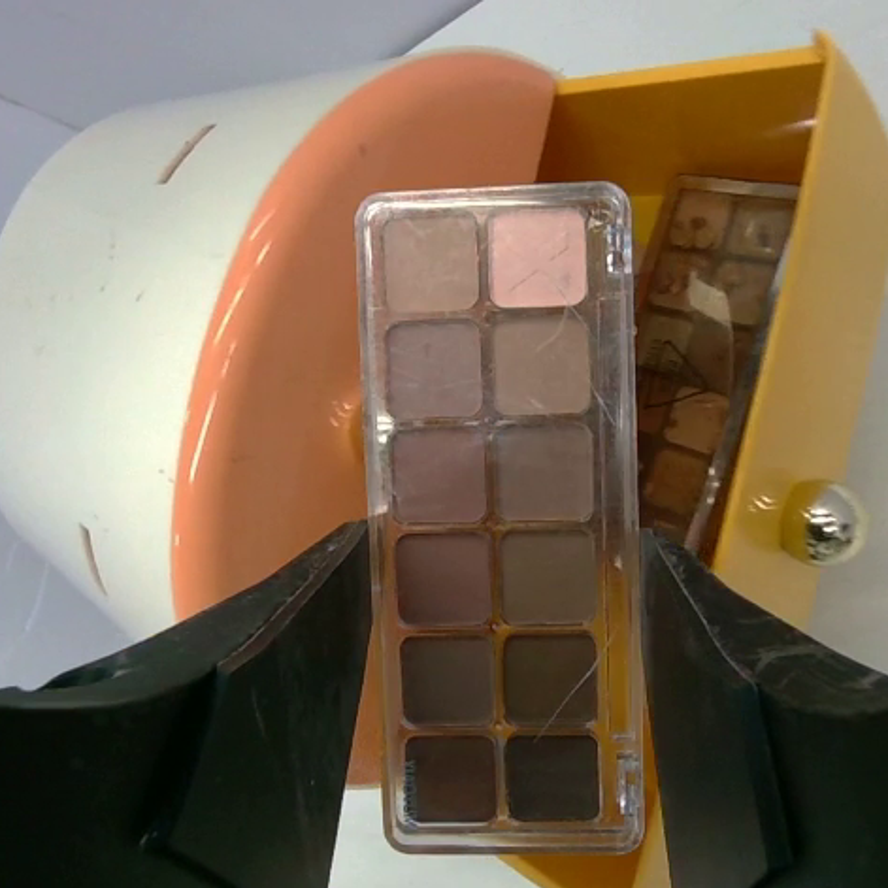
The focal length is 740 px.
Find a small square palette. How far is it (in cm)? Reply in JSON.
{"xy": [496, 291], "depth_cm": 14.0}
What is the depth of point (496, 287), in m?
0.140
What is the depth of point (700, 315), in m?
0.232
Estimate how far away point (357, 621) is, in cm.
12.8
